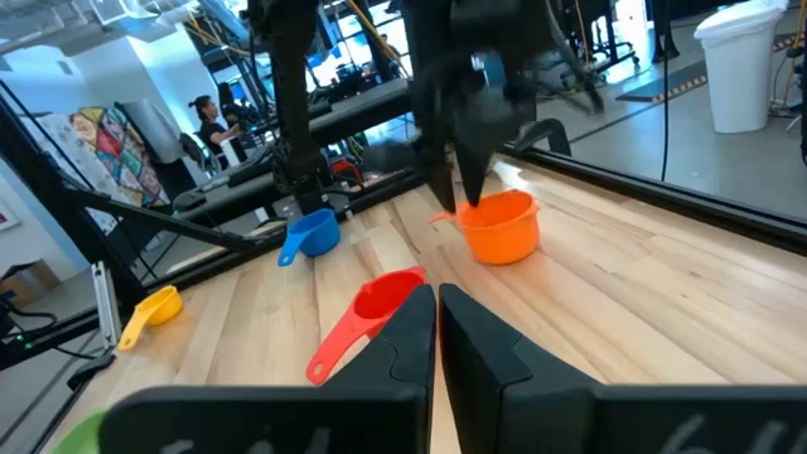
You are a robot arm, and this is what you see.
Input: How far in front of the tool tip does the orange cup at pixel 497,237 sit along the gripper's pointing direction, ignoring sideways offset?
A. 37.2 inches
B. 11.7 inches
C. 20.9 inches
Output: B. 11.7 inches
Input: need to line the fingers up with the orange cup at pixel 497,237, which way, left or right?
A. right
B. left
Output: A. right
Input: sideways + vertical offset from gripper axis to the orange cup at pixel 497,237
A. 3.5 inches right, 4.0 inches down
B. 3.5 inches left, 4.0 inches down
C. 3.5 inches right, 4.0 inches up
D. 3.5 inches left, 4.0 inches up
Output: A. 3.5 inches right, 4.0 inches down
